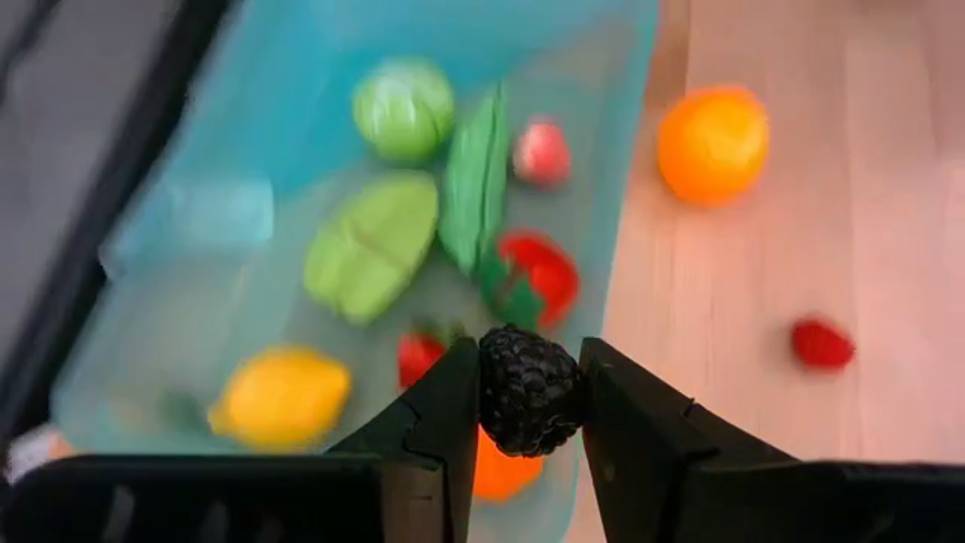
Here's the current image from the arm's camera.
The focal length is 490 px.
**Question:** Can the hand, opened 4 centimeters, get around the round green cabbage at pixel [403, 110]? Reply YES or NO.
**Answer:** NO

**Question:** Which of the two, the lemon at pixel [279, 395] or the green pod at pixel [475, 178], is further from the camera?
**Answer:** the green pod

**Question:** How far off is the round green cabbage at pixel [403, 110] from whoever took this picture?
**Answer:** around 23.8 centimeters

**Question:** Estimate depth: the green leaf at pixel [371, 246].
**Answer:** around 21.5 centimeters

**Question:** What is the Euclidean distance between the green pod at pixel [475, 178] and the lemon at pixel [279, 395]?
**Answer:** around 13.2 centimeters

